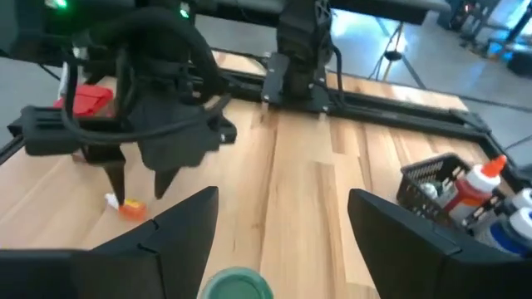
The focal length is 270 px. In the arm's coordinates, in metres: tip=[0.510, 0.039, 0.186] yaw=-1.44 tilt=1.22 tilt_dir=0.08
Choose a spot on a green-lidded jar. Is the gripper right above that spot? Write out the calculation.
Green-lidded jar: pixel (237, 282)
Going straight down, the gripper lands at: (261, 286)
Offset right in the picture ≈ -0.016 m
Offset up in the picture ≈ 0.002 m
Picture right, in the arm's axes = (cos(yaw), sin(yaw)) = (cos(-1.44), sin(-1.44)) = (0.130, -0.991)
Picture up, in the arm's axes = (-sin(yaw), cos(yaw)) = (0.991, 0.130)
Move = offset right · picture right + offset up · picture up = -0.016 · (0.130, -0.991) + 0.002 · (0.991, 0.130) = (0.000, 0.016) m
Target = tip + move = (0.510, 0.039) + (0.000, 0.016) = (0.510, 0.055) m
Length of the move = √(0.000² + 0.016²) = 0.016 m
Lined up (within 0.02 m)? 0.016 < 0.02, so yes
